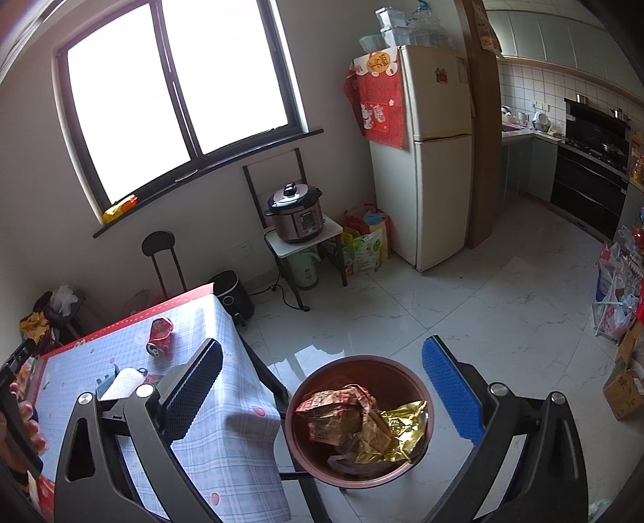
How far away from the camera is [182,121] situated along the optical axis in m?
1.10

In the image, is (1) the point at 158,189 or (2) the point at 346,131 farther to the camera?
(2) the point at 346,131

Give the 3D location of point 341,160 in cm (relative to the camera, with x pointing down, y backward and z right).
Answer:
(-70.9, -153.8, 14.3)

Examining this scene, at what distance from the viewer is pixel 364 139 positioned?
1.51 m

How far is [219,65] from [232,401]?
1.65m

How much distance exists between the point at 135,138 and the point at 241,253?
1.06m

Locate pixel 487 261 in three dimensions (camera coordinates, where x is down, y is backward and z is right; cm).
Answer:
(-4.2, -147.2, 118.7)

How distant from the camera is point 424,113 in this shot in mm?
930

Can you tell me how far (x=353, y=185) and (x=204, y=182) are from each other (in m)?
1.00

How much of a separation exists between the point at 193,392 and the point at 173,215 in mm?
1458

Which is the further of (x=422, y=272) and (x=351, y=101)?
(x=422, y=272)

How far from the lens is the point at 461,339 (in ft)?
3.62

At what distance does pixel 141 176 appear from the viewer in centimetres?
114.6

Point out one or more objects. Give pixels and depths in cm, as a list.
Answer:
- brown bag [334,414]: 34.4 cm
- bin [428,406]: 34.0 cm

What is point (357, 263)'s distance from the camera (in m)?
1.60

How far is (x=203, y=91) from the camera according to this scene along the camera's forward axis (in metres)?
1.07

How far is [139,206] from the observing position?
109.0 centimetres

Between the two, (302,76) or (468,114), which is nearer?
(468,114)
